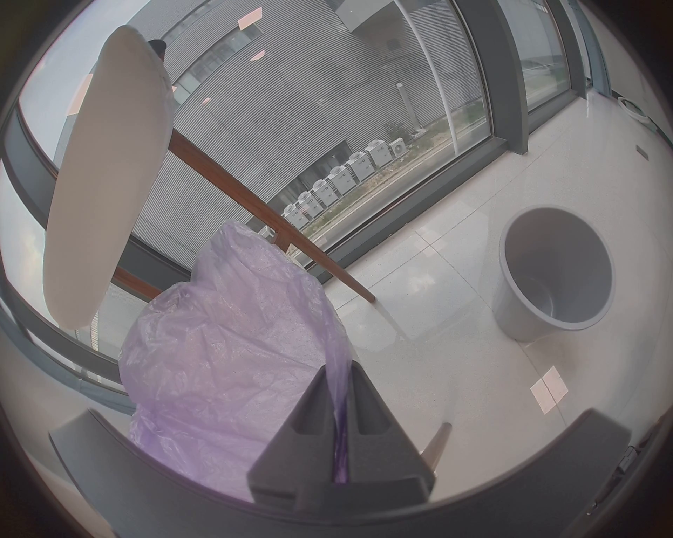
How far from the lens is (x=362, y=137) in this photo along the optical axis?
498 mm

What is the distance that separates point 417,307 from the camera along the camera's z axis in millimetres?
491

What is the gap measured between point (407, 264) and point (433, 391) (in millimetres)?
380

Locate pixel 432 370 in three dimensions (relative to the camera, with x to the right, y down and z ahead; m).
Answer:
(0.240, 0.254, 0.387)

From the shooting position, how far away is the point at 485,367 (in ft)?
1.049

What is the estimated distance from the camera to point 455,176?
0.572 meters

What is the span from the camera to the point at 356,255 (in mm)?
687

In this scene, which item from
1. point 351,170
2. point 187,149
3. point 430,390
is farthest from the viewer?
point 351,170

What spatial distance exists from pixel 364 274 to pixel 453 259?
30.4 centimetres

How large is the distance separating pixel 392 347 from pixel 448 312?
18.2cm

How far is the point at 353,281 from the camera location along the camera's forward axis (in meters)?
0.473

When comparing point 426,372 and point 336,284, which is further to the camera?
point 336,284

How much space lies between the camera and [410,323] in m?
0.481

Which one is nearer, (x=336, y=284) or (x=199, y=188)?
(x=199, y=188)

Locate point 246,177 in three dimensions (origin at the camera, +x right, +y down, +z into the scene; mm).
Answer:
(-268, -278, 478)

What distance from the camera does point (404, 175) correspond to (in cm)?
62.2

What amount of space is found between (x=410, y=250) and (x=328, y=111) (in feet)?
1.662

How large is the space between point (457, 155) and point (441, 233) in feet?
1.286

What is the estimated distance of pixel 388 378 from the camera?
17.10 inches

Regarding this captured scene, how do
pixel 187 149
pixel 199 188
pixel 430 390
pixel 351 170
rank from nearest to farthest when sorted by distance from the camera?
pixel 187 149, pixel 430 390, pixel 199 188, pixel 351 170

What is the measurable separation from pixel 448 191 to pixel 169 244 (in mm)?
1053

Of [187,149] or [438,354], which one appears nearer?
[187,149]

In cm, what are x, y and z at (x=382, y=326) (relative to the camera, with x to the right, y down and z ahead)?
(13.8, 17.0, 52.1)
